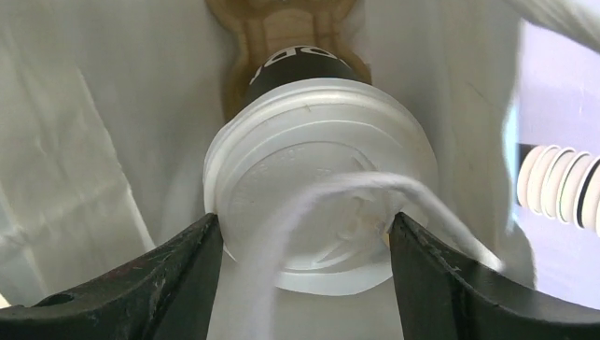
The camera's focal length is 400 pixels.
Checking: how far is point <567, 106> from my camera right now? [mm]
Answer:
544 mm, roughly.
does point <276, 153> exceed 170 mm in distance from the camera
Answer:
no
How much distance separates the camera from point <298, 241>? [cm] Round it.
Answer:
The depth is 15 cm.
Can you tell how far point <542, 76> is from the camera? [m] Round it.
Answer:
Looks like 0.56 m.
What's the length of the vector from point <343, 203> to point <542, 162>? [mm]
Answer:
Roughly 405 mm.
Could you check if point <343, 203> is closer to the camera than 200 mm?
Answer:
yes
